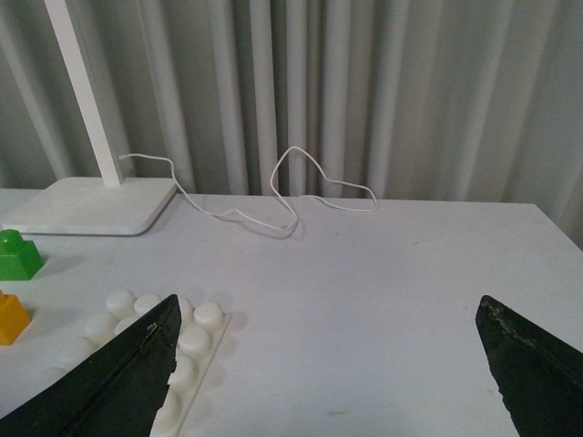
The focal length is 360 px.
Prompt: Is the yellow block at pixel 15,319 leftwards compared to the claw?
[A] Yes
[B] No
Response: A

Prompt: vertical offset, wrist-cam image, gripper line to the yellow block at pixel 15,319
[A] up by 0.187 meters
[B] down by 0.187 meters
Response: B

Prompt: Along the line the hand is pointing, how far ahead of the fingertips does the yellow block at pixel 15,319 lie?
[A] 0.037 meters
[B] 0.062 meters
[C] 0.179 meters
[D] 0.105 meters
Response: C

